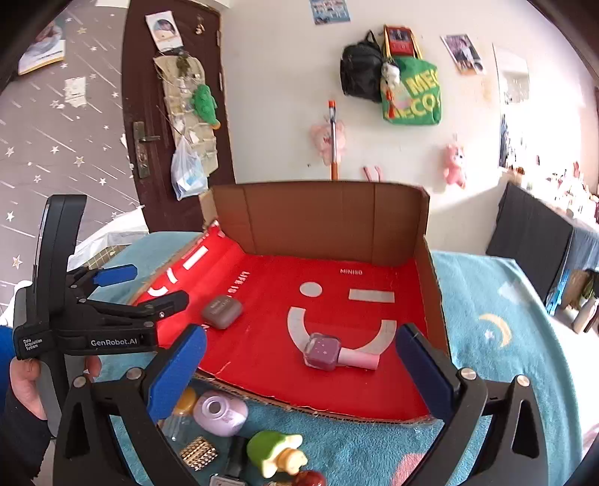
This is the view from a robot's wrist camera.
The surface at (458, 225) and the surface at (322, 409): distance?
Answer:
about 149.2 centimetres
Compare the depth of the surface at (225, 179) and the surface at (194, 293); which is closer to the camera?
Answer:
the surface at (194, 293)
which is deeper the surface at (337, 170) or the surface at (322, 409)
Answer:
the surface at (337, 170)
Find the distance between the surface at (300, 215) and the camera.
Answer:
about 36.2 centimetres
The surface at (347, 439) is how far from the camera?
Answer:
about 15.4 centimetres
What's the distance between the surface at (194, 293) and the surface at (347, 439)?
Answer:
about 28.4 centimetres
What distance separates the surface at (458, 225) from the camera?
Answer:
about 122.0 centimetres
